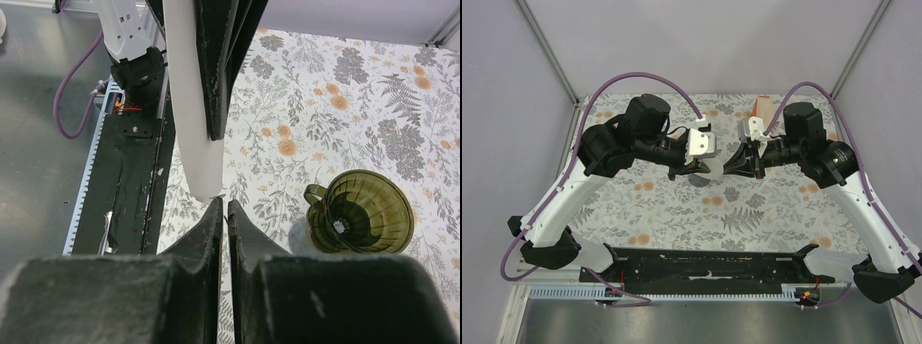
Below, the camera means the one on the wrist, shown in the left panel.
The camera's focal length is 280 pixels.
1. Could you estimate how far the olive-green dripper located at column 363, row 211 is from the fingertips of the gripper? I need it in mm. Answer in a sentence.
The separation between the fingertips and the olive-green dripper located at column 363, row 211 measures 288 mm.
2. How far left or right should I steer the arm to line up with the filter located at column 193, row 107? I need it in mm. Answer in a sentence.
The left/right displacement of the filter located at column 193, row 107 relative to the tool tip is 13 mm to the left.
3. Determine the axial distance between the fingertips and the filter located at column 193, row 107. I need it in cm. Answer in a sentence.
The forward offset of the filter located at column 193, row 107 from the gripper's fingertips along the tool axis is 2 cm.
